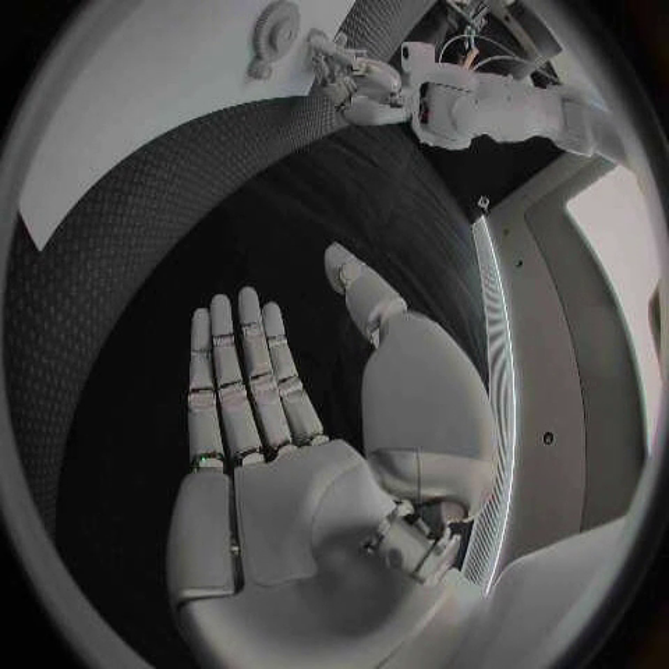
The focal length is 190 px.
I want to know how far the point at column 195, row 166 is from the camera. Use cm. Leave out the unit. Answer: 15.1
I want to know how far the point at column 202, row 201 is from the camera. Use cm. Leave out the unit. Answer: 20.2
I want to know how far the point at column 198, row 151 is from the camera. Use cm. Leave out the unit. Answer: 14.0
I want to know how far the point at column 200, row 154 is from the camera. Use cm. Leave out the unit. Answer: 14.4
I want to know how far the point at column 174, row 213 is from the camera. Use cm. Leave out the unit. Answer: 16.5
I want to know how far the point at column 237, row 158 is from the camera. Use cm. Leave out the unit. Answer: 21.0
